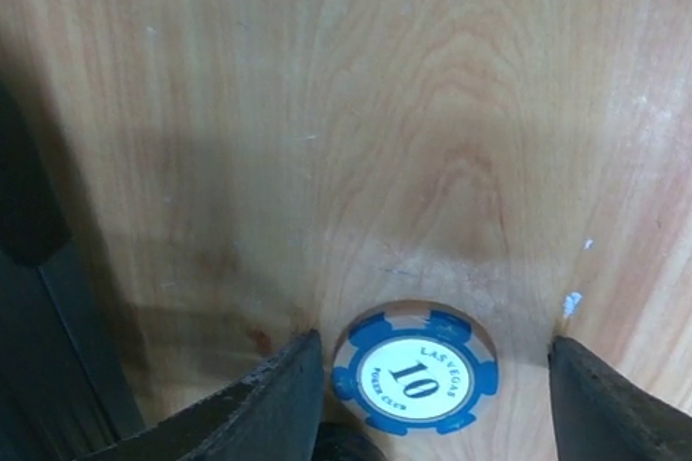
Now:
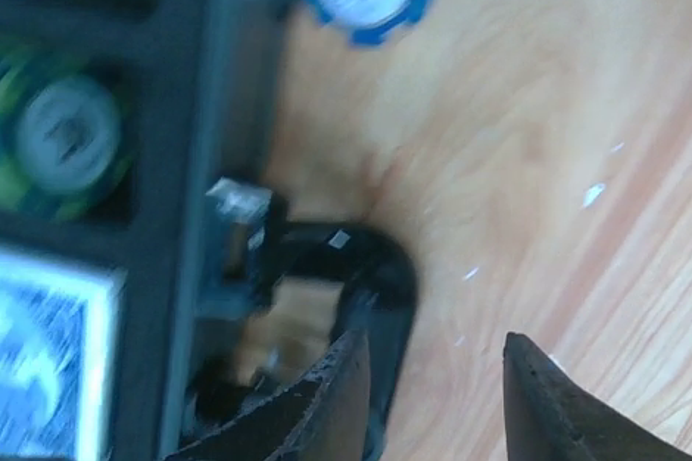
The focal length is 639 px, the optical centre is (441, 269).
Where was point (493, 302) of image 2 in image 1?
[482, 439]
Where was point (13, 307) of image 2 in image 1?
out of view
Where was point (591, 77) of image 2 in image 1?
[525, 166]
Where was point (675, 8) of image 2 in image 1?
[627, 36]
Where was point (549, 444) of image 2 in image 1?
on the gripper
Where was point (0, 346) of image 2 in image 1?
out of view
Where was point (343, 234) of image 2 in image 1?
out of view
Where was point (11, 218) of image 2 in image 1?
out of view
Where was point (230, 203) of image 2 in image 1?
out of view
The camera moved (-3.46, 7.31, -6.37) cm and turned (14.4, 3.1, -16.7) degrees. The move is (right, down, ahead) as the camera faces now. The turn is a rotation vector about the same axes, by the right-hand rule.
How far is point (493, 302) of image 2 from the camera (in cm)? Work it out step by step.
Same point in image 1: (482, 439)
Lens distortion: small
Corrected for the turn = (482, 439) rotated by (-14.4, -3.1, 16.7) degrees = (369, 625)
Disparity in y = 625 − 302 = 323 px
Pixels from centre = 625 − 269 = 356 px
Depth = (focal length × move down − pixels from centre × move ahead) ÷ disparity = (639 × 7.31 − 356 × (-6.37)) ÷ 323 = (4671.09 − (-2267.72)) ÷ 323 = 6938.81 ÷ 323 = 21.5 cm
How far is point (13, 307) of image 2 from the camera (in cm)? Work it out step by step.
Same point in image 1: out of view, so can't triangulate
Depth by eye ≈ 16.2 cm
